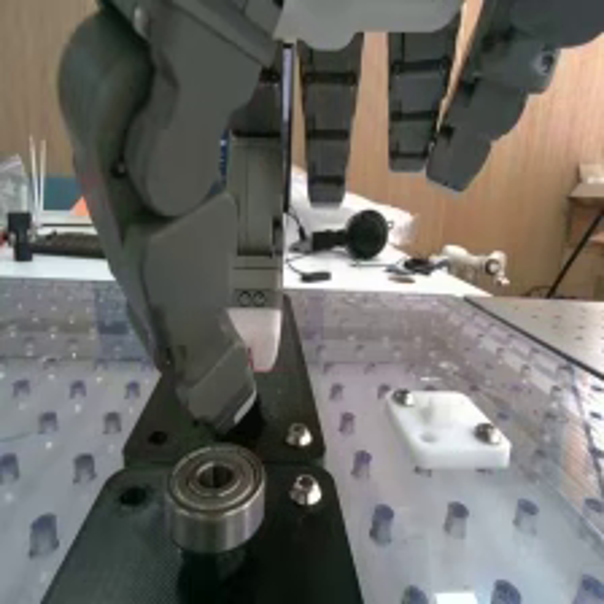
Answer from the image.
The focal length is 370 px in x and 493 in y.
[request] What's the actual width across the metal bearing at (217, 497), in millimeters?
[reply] Maybe 21 millimeters.
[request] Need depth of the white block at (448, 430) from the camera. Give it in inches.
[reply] Estimated at 5.7 inches.
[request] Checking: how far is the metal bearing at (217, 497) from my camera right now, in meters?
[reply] 0.081 meters.
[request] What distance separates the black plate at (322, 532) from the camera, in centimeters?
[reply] It's 9.8 centimeters away.
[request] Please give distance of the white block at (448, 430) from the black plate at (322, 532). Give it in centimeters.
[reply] They're about 7.2 centimeters apart.
